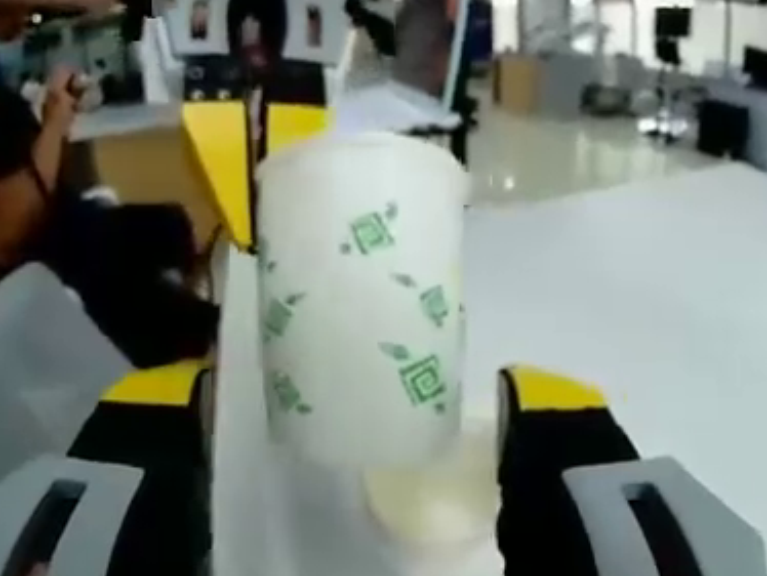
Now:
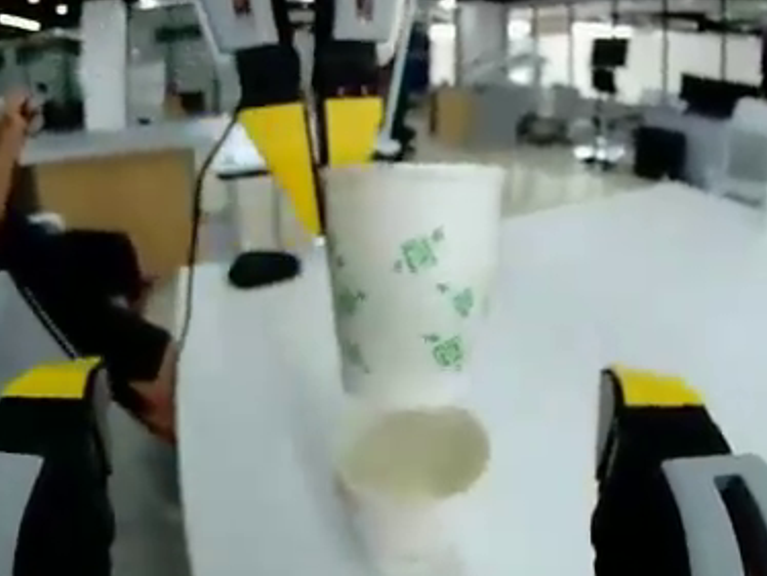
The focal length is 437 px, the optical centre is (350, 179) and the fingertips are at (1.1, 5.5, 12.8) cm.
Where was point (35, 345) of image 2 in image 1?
[70, 334]
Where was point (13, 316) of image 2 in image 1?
[43, 309]
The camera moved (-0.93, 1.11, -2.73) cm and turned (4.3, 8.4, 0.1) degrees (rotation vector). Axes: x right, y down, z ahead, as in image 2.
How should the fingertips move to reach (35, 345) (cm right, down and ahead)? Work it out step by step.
In image 1: (70, 334)
Lens distortion: too large to triangulate
Depth ≈ 22.9 cm
Right of the camera ≈ -22.0 cm
Down from the camera ≈ 11.6 cm
Offset = (right, down, depth) - fingertips = (-22.0, 11.6, 22.9) - (1.1, 5.5, 12.8) = (-23.1, 6.1, 10.1) cm
Would the fingertips close on that exact spot? no
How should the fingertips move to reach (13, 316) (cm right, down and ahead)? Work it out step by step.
In image 1: (43, 309)
Lens distortion: too large to triangulate
Depth ≈ 22.0 cm
Right of the camera ≈ -23.0 cm
Down from the camera ≈ 9.4 cm
Offset = (right, down, depth) - fingertips = (-23.0, 9.4, 22.0) - (1.1, 5.5, 12.8) = (-24.1, 3.9, 9.2) cm
Would the fingertips close on that exact spot? no
